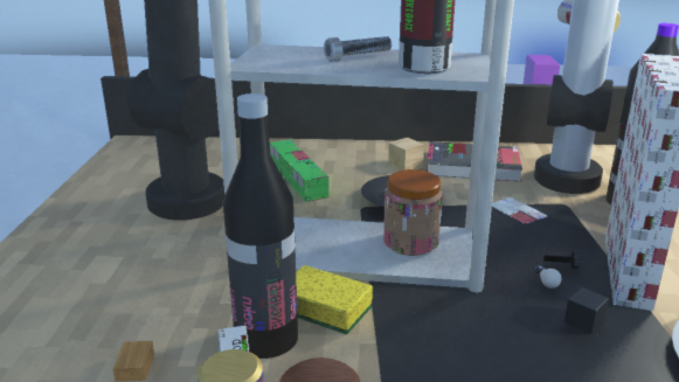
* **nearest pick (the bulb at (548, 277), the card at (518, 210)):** the bulb
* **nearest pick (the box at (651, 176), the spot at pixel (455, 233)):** the box at (651, 176)
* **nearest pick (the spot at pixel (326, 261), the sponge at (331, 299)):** the sponge at (331, 299)
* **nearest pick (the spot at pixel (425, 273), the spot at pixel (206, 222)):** the spot at pixel (425, 273)
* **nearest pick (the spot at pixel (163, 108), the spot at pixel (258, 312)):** the spot at pixel (258, 312)
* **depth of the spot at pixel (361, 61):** 84.3 cm
